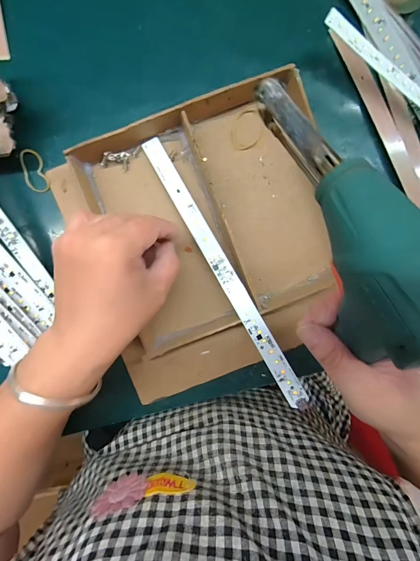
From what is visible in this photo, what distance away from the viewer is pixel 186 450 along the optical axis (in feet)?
0.814

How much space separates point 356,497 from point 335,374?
91mm

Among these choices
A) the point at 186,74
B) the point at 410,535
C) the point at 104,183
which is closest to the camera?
the point at 410,535

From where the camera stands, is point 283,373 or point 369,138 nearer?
point 283,373

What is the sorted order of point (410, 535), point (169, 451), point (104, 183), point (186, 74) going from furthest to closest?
point (186, 74), point (104, 183), point (169, 451), point (410, 535)

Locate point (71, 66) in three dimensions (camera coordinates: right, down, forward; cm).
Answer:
(-14.2, -21.9, 29.9)

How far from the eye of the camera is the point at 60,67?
0.971ft

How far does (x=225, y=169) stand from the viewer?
0.978 feet

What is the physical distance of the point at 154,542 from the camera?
0.559 ft

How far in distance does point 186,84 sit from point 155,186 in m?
0.129

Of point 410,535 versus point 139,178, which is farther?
point 139,178

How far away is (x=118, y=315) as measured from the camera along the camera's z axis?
0.195 metres

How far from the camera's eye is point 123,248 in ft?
0.598

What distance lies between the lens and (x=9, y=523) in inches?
9.40

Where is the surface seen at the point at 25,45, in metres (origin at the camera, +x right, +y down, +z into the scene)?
(-0.182, -0.232, 0.287)

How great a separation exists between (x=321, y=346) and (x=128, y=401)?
0.726 feet

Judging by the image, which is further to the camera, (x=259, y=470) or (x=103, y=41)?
(x=103, y=41)

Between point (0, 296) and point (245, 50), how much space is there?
0.361 m

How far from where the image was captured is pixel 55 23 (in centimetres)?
29.2

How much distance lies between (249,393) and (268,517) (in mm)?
141

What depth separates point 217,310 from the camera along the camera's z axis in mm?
307

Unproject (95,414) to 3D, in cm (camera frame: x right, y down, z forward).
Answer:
(-11.8, 13.8, 30.1)

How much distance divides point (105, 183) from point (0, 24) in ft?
0.581
